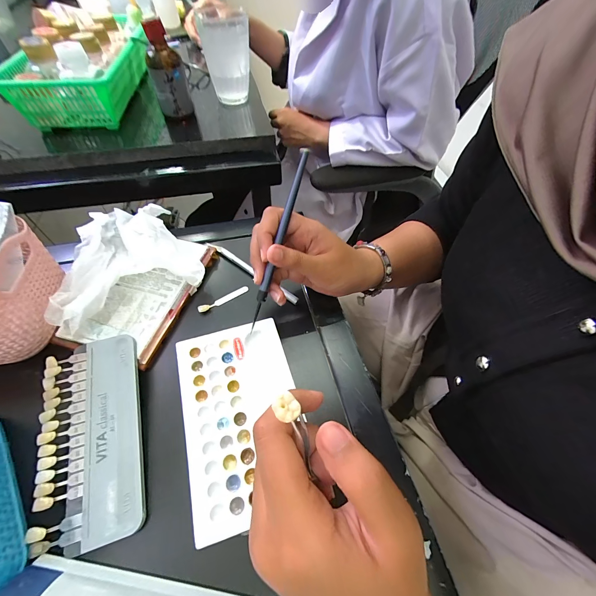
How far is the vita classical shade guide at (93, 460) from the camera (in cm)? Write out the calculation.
Edges: (85, 344), (85, 554)
Actual span parallel to the image plane ≈ 15.7 cm
Span in pixels = 554 - 344 = 210 px
Focal length ≈ 280 px
Distance = focal length · actual span / span in pixels = 280 · 15.7 / 210 = 20.9 cm
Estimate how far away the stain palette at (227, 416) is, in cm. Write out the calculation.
Edges: (228, 328), (247, 531)
Actual span parallel to the image plane ≈ 16.8 cm
Span in pixels = √((247 - 228)² + (531 - 328)²) = 204 px
Distance = focal length · actual span / span in pixels = 280 · 16.8 / 204 = 23.1 cm
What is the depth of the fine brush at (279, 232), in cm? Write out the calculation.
Edges: (306, 148), (250, 333)
Actual span parallel to the image plane ≈ 16.3 cm
Span in pixels = √((306 - 250)² + (333 - 148)²) = 193 px
Distance = focal length · actual span / span in pixels = 280 · 16.3 / 193 = 23.6 cm
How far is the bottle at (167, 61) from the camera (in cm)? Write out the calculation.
Edges: (150, 17), (182, 119)
Actual span parallel to the image plane ≈ 13.6 cm
Span in pixels = √((182 - 150)² + (119 - 17)²) = 107 px
Distance = focal length · actual span / span in pixels = 280 · 13.6 / 107 = 35.6 cm
